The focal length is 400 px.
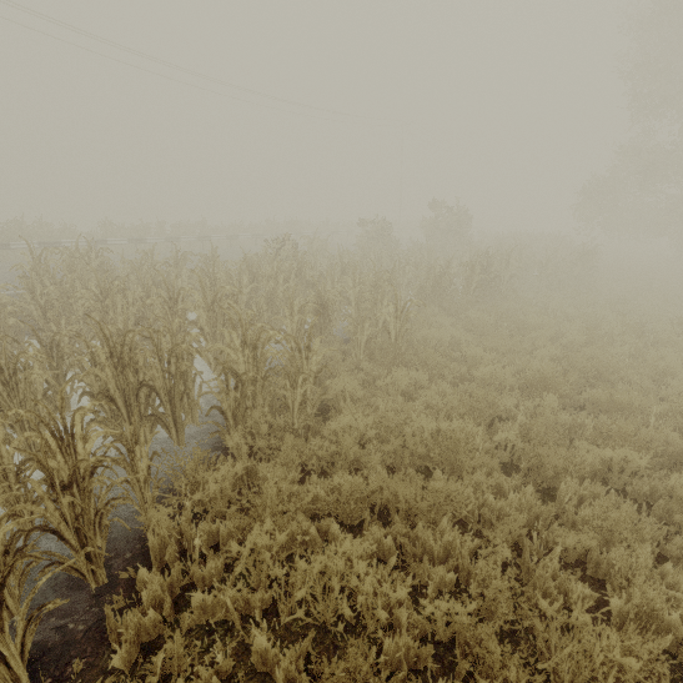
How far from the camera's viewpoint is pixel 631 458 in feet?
15.7

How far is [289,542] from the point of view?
3827 millimetres

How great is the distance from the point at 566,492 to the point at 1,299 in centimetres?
1079

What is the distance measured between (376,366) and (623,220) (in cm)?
2582

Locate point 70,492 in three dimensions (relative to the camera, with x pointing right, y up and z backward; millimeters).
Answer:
(-2207, -1236, -3192)

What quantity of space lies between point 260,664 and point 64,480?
235 cm

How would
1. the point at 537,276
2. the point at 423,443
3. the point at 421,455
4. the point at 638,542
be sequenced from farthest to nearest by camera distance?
the point at 537,276
the point at 423,443
the point at 421,455
the point at 638,542

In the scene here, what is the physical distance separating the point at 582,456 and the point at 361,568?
3617mm

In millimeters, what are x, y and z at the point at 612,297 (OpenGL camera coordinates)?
(9571, 1509, -14228)

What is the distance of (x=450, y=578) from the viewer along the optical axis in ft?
11.3

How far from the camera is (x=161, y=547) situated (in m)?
3.67

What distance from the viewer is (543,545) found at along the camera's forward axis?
4057mm

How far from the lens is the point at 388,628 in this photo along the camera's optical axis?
3.19 m

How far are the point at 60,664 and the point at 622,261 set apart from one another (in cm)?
2933

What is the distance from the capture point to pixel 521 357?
8429 mm

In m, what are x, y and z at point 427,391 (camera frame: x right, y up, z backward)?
(1.44, -0.85, -6.67)

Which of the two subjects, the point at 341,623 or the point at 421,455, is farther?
the point at 421,455

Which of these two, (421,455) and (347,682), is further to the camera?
(421,455)

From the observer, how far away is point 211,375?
8.11 m

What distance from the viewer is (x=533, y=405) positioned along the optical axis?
6.32 meters

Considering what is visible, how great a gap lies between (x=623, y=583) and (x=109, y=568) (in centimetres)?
454

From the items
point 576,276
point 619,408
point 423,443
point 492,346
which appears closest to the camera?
point 423,443

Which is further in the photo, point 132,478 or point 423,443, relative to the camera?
point 423,443
